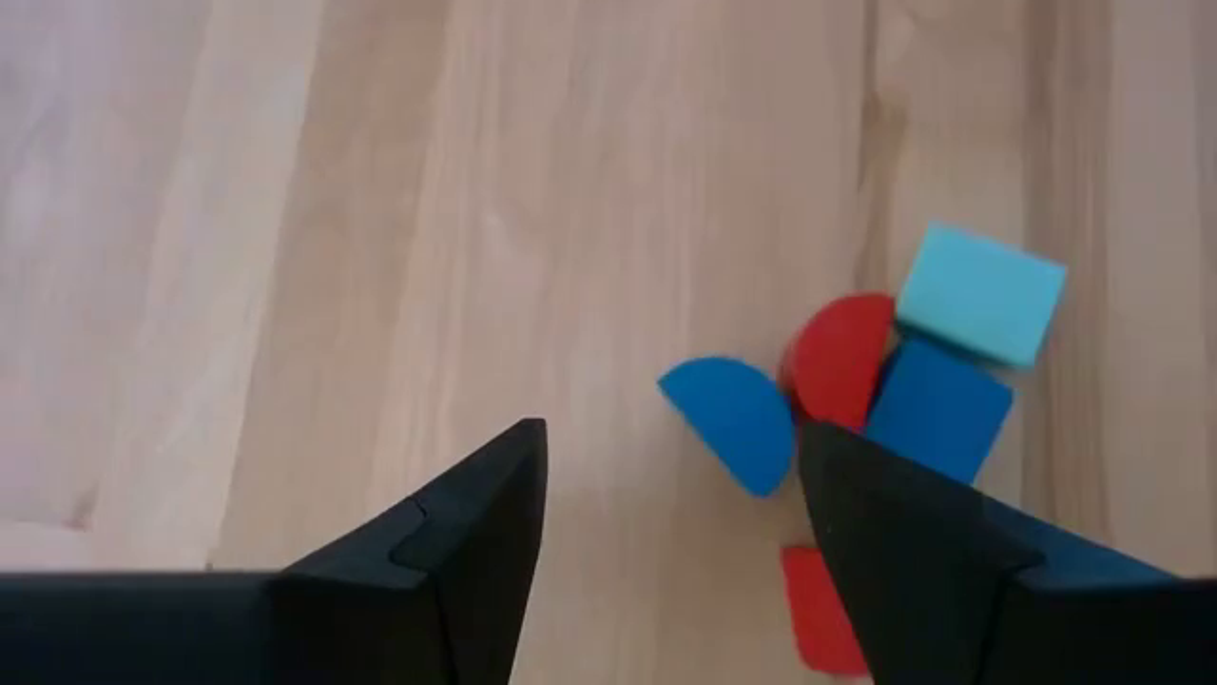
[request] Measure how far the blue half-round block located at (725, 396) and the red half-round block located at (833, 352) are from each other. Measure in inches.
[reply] 1.1 in
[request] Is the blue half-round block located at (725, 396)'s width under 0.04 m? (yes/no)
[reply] yes
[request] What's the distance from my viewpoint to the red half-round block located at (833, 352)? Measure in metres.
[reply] 0.150 m
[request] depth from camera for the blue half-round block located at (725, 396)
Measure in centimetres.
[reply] 15.2 cm
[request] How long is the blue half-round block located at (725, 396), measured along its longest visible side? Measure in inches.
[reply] 1.4 in
